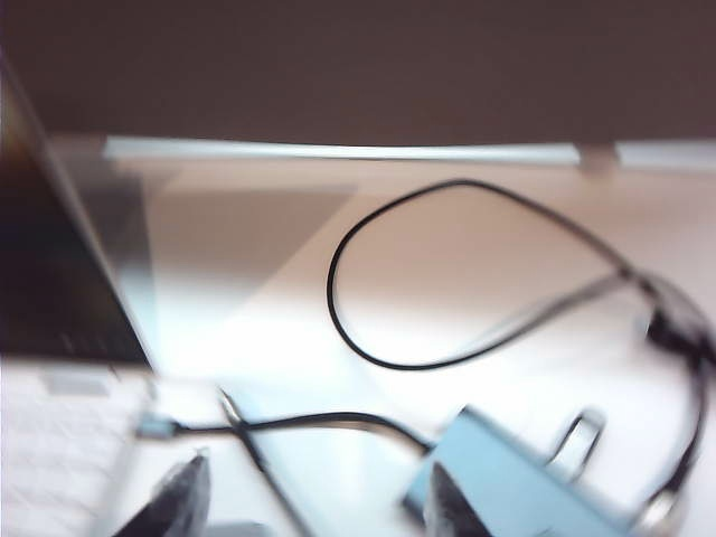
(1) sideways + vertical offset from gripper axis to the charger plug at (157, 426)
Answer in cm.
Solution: left by 10.3 cm / down by 13.2 cm
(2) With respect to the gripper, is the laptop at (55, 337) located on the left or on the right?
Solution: left
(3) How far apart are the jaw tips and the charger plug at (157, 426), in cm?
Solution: 20.7 cm
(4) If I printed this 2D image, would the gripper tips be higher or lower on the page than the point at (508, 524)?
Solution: higher
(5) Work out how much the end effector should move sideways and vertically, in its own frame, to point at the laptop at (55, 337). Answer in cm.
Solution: left by 16.9 cm / down by 10.3 cm
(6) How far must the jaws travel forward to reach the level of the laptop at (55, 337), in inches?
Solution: 6.3 in
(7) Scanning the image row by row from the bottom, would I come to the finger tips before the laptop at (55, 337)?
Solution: yes
